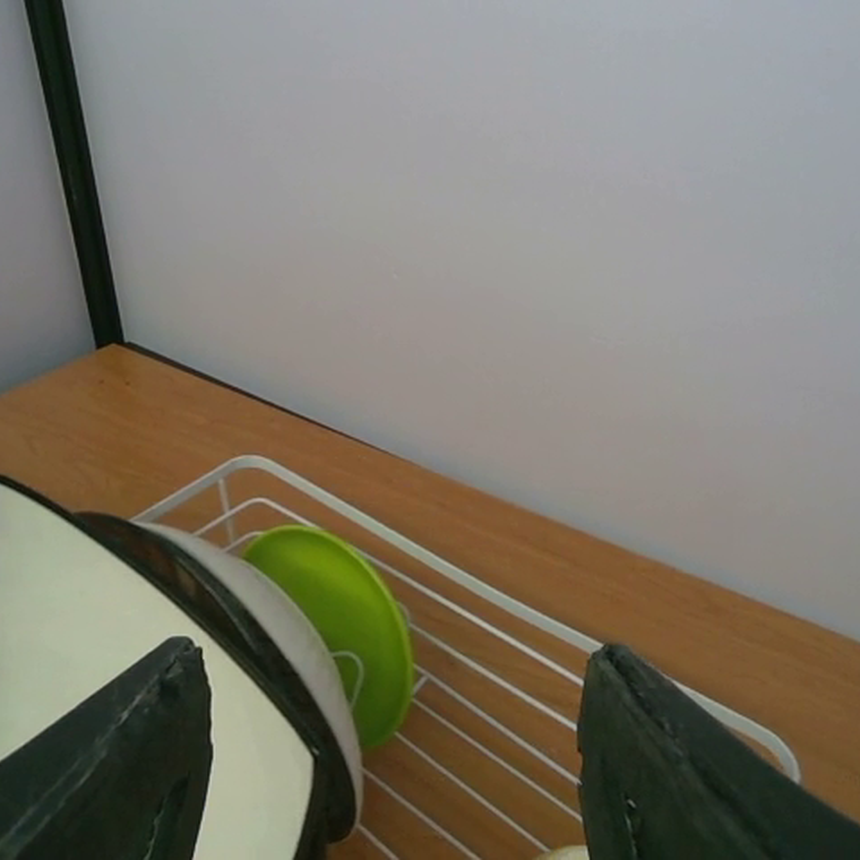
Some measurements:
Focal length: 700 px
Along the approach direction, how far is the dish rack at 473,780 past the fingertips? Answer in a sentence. Looking down the gripper's axis, the fingertips are behind the dish rack at 473,780 by 8.8 inches.
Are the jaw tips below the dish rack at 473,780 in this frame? No.
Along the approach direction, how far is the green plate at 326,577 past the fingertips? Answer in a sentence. Looking down the gripper's axis, the fingertips are behind the green plate at 326,577 by 10.6 inches.
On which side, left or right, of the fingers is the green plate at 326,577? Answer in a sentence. For alignment with the green plate at 326,577, the direction of travel is left.
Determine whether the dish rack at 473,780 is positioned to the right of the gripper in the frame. Yes.
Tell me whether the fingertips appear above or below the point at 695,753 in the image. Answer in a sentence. In the image, the fingertips are above the point at 695,753.
